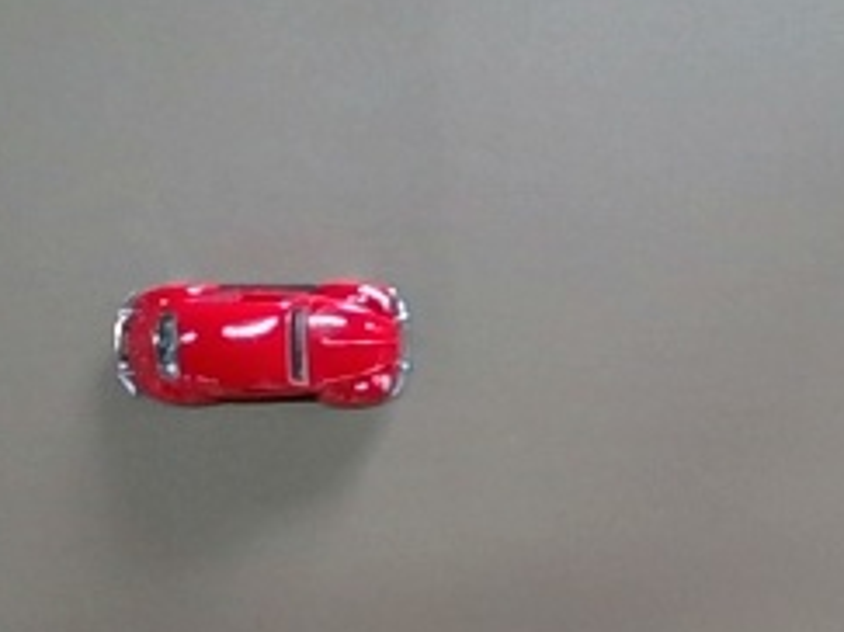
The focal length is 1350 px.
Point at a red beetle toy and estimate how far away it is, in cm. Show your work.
Pixel: (265, 342)
Edge pixels: (116, 345), (404, 345)
Size in pixels = 404 - 116 = 288 px
Real size ≈ 11.1 cm
Depth = focal length × real size / size in pixels = 1350 × 11.1 / 288 = 52.0 cm
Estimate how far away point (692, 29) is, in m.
0.518
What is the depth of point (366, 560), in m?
0.545
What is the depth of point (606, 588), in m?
0.549
